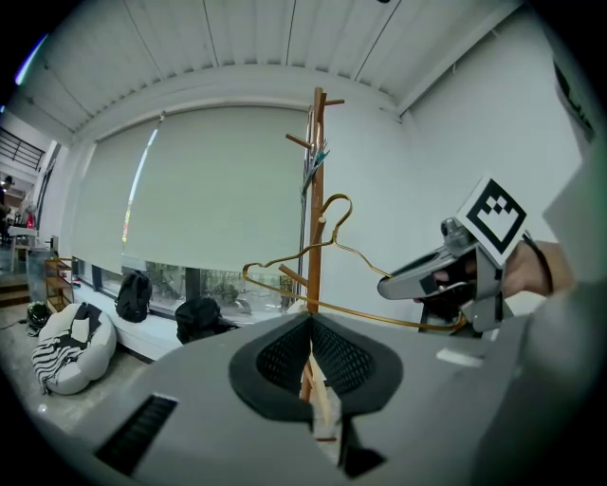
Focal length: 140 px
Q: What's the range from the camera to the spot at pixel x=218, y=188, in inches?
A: approx. 40.2 in
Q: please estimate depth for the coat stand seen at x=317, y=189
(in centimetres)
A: approx. 37.0 cm
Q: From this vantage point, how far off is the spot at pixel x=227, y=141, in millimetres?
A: approx. 1054 mm
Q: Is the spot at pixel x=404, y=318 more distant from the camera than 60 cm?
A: yep
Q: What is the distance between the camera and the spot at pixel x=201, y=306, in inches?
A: approx. 32.3 in
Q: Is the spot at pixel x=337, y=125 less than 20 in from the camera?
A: nope
